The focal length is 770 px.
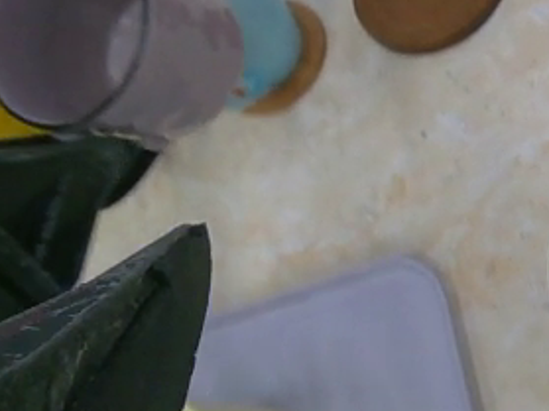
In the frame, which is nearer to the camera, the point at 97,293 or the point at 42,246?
the point at 97,293

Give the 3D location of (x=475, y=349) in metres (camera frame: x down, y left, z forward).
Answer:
(0.079, -0.110, 0.418)

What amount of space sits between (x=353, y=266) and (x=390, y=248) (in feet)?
0.088

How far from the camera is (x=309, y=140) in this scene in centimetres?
52.1

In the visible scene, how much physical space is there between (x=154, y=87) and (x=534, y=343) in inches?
9.23

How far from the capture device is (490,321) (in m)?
0.417

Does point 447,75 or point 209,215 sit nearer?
point 447,75

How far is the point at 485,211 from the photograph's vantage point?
0.436 m

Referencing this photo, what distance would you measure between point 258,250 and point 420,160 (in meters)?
0.125

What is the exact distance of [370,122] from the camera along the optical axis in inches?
19.57

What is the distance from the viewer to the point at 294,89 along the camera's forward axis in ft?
1.745

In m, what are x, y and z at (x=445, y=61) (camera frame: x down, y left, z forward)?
(-0.091, -0.109, 0.477)

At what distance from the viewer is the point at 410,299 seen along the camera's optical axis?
0.445m

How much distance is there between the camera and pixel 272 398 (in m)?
0.480

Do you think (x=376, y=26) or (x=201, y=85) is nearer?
(x=201, y=85)

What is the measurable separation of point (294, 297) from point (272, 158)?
0.101m

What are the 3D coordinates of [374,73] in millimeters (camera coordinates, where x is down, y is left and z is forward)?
(-88, -67, 505)

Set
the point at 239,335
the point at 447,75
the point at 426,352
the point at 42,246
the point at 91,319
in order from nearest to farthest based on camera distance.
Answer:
1. the point at 91,319
2. the point at 42,246
3. the point at 426,352
4. the point at 447,75
5. the point at 239,335

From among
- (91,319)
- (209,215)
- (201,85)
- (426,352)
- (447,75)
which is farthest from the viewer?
(209,215)

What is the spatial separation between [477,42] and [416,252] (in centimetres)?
13.8

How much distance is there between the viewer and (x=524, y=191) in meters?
0.425

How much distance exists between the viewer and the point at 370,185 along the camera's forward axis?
484 mm

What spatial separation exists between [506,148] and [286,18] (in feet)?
0.569
